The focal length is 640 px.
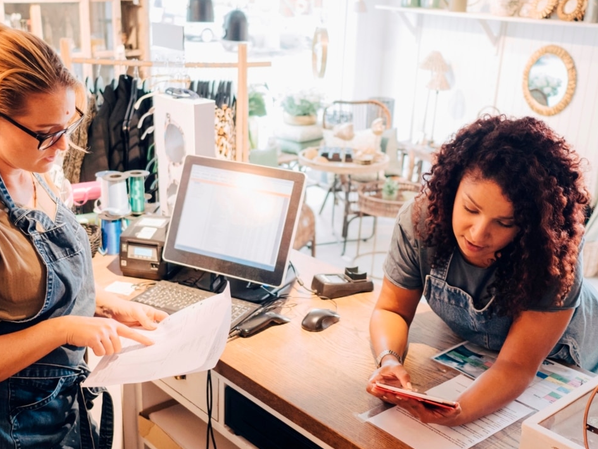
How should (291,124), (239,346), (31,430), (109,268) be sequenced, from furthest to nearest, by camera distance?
(291,124), (109,268), (239,346), (31,430)

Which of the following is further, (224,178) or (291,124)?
(291,124)

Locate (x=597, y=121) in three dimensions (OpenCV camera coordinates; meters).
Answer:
(2.20, -0.76, 4.92)

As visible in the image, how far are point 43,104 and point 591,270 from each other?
15.2 feet

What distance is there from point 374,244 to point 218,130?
2.42 m

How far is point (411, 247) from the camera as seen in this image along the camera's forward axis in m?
1.62

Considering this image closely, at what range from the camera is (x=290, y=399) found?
1410 mm

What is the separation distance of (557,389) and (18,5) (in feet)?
12.2

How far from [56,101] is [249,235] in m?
0.78

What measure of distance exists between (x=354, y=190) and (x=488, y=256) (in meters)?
4.02

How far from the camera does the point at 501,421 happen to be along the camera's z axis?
4.48 feet

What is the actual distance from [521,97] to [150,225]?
4234 mm

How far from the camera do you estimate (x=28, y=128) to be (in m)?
1.17

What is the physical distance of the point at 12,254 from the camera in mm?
1184

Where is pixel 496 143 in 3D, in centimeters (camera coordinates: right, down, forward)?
(43, -18, 142)

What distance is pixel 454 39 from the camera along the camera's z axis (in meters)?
6.05

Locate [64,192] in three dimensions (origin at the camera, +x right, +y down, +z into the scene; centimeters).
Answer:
(-81, -11, 218)

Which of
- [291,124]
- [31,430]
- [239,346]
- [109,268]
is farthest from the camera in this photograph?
[291,124]

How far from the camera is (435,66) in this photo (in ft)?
19.4

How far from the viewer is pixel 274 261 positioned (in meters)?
1.83

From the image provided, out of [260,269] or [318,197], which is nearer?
[260,269]

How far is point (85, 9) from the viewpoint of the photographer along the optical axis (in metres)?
4.09

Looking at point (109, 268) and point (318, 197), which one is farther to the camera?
point (318, 197)
